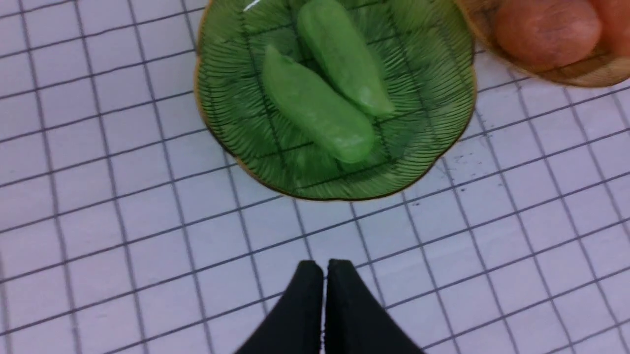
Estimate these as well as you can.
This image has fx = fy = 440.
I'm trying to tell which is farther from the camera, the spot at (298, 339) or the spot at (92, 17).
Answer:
spot at (92, 17)
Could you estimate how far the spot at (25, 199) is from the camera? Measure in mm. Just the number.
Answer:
373
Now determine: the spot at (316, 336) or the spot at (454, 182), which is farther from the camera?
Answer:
spot at (454, 182)
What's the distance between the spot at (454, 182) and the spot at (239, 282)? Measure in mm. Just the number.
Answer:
210
